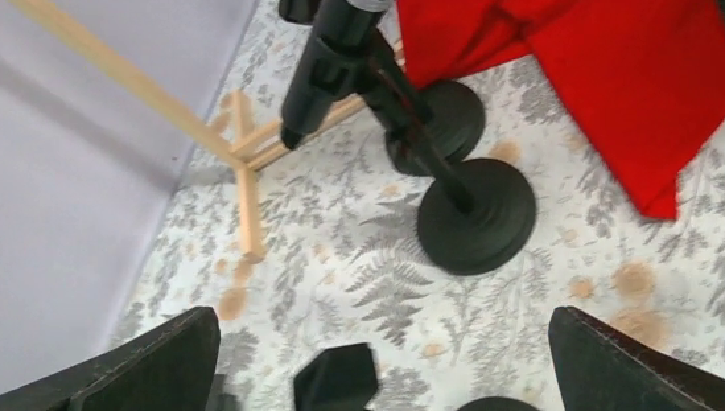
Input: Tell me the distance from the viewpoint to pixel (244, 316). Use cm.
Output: approx. 60.5 cm
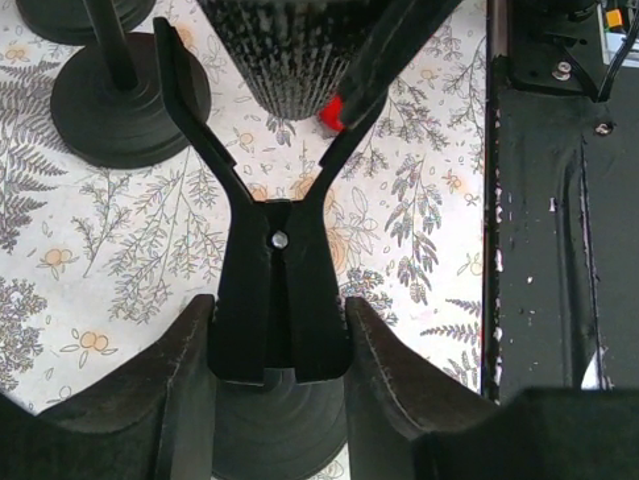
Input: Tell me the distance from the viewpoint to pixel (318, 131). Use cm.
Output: approx. 40.2 cm
